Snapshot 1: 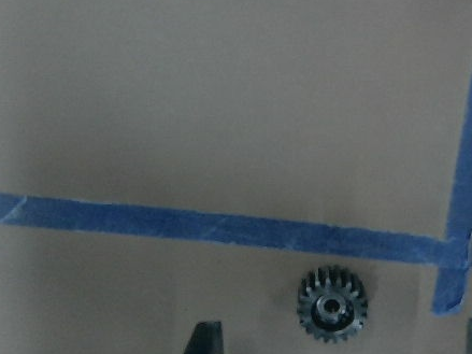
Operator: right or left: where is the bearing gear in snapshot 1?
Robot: right
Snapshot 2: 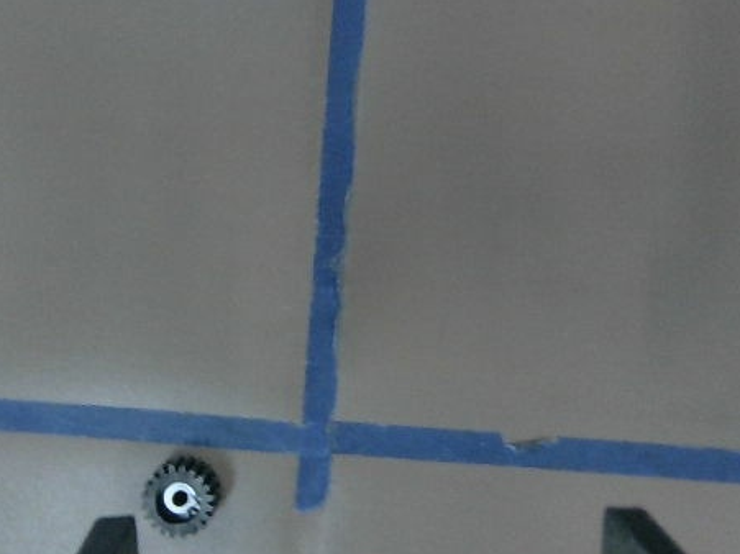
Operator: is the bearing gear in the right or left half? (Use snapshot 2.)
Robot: left
